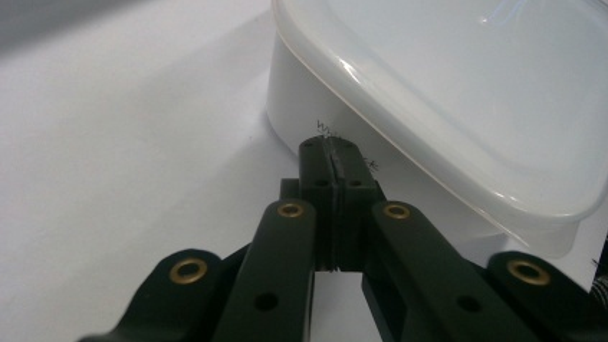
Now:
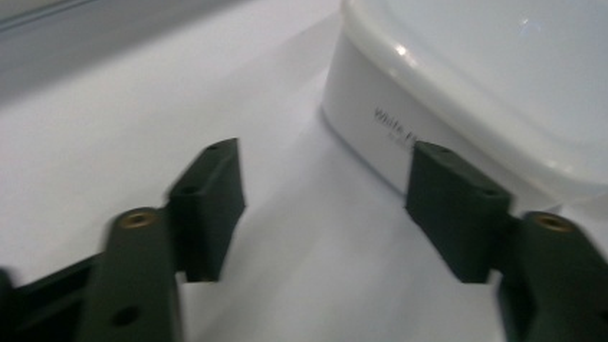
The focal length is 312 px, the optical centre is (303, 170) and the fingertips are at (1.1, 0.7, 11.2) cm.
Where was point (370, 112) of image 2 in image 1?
[312, 124]
